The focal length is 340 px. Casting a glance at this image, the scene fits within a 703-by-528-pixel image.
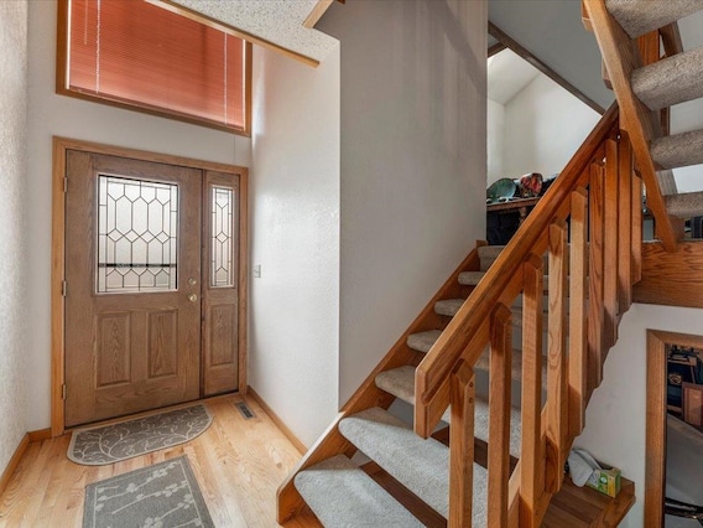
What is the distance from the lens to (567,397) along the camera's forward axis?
48.4 inches

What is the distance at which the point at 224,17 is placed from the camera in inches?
66.3

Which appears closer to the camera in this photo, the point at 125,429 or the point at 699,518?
the point at 699,518

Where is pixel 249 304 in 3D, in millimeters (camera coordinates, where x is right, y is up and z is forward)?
(-926, -363, 3029)

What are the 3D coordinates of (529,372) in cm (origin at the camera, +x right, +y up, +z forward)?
(55, -33, 105)

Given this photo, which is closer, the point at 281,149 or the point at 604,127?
the point at 604,127

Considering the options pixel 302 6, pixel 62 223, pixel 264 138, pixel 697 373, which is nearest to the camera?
pixel 302 6

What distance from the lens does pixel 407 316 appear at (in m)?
2.13

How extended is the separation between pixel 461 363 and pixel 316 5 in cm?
171

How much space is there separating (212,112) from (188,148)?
0.44 meters

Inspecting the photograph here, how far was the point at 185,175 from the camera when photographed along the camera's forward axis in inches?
108

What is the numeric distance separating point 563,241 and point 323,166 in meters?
1.32

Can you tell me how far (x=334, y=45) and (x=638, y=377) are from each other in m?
2.27

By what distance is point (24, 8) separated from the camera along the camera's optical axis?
7.05 feet

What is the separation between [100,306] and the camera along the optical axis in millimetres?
2435

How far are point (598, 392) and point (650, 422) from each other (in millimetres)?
207

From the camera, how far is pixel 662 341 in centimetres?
154

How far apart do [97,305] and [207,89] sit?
1.98 m

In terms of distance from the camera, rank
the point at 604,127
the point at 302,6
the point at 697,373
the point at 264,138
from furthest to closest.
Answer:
1. the point at 264,138
2. the point at 697,373
3. the point at 302,6
4. the point at 604,127

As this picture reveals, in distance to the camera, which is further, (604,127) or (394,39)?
(394,39)

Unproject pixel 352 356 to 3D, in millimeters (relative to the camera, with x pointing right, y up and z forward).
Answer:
(1, -518, 1896)

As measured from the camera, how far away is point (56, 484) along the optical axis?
5.92ft

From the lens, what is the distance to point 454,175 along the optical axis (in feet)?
7.81
